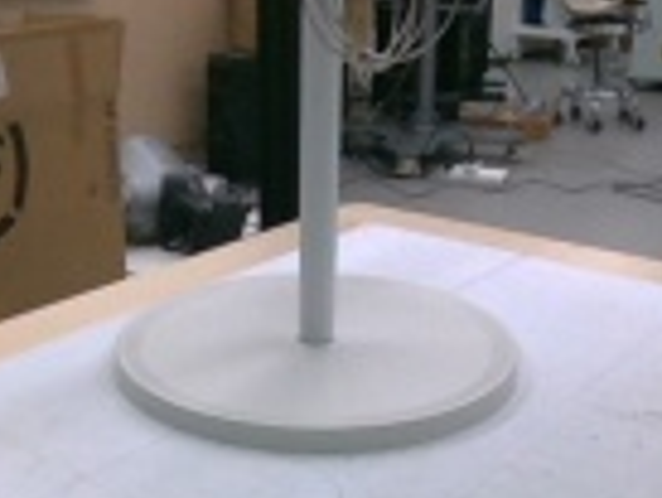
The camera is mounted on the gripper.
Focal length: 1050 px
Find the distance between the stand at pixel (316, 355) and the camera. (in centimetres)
52.9 centimetres
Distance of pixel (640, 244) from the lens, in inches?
114.8 inches
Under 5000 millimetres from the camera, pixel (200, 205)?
yes
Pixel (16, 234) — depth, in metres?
1.914 metres
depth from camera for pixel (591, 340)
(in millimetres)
585 millimetres
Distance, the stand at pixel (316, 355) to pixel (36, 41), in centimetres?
153.6 centimetres
